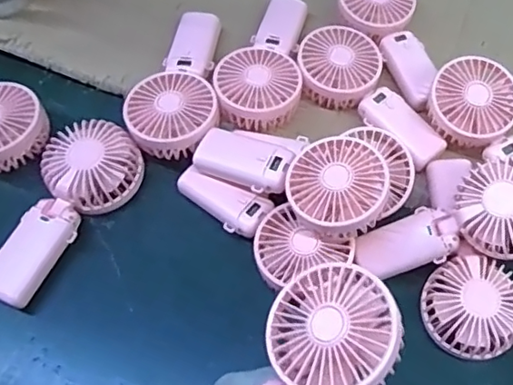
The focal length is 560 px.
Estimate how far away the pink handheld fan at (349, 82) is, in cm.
59.1
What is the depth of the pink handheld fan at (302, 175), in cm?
50.0
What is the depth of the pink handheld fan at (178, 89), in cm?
59.0
